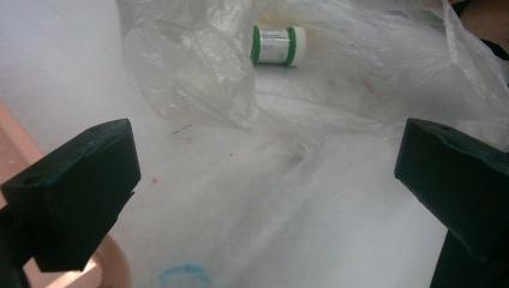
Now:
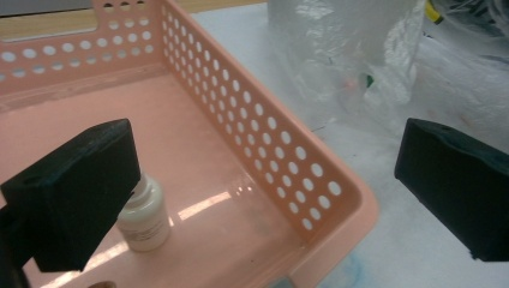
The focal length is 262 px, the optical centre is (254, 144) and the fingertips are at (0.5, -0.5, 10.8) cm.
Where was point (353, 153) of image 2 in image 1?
[229, 151]
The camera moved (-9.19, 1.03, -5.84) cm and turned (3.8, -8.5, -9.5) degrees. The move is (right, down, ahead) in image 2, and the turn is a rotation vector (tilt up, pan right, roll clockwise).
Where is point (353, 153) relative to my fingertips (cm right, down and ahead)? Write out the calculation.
Same point in image 1: (229, 151)
Lens distortion: small
Corrected for the turn = (229, 151) rotated by (-3.8, 8.5, 9.5) degrees = (266, 167)
Disparity in x = 266 - 353 = -87 px
Pixels from centre = 266 - 254 = 12 px
Depth = (focal length * move right - pixels from centre * move ahead) / disparity = (262 * (-9.19) - 12 * (-5.84)) / (-87) = (-2407.78 - (-70.08)) / (-87) = -2337.7 / (-87) = 26.9 cm
Right of the camera = (x - centre x) * depth / focal length = (353 - 254) * 26.9 / 262 = 10.2 cm
Down from the camera = (y - centre y) * depth / focal length = (153 - 144) * 26.9 / 262 = 0.9 cm
From the fingertips = (right, down, depth) - fingertips = (10.2, 0.9, 26.9) - (0.5, -0.5, 10.8) = (9.7, 1.4, 16.1) cm
If I closed now, would that point be between the fingertips? no
